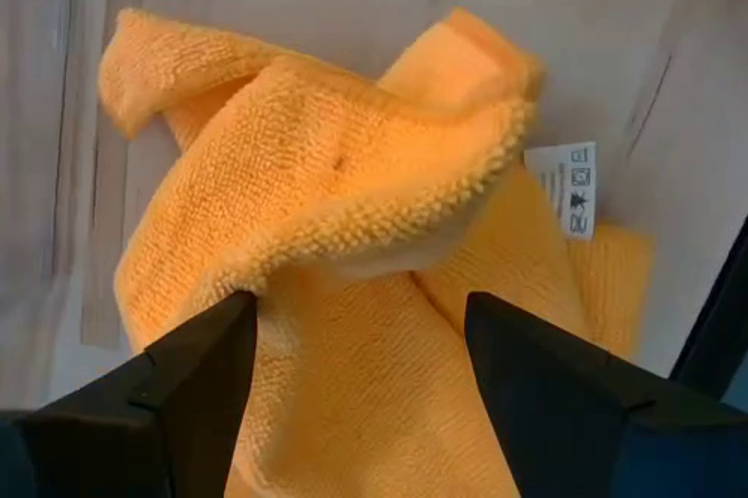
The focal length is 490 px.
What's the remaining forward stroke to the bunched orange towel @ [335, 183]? About 0.020 m
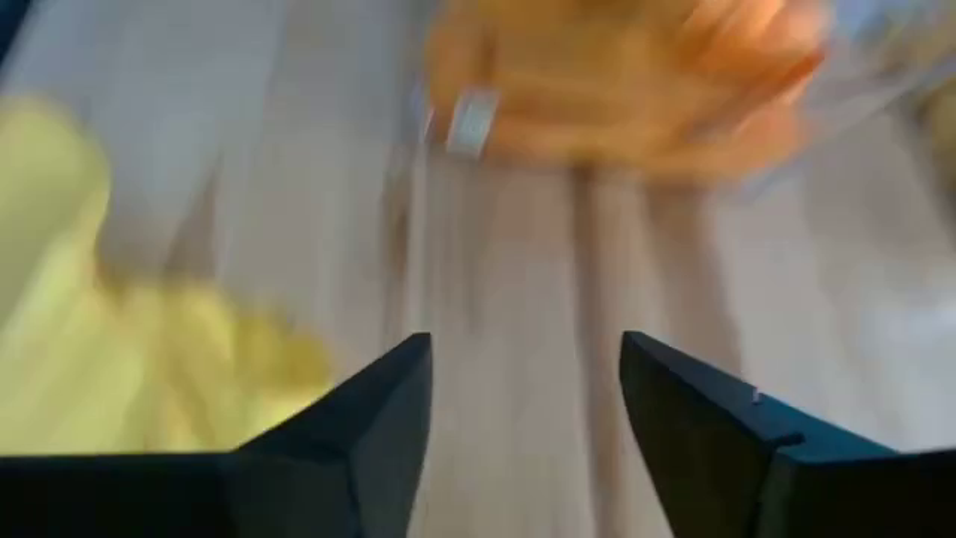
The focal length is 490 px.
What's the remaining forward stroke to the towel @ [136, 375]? About 0.072 m
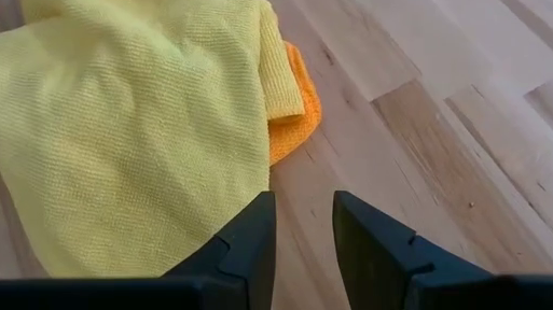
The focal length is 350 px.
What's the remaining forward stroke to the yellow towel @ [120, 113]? About 0.068 m
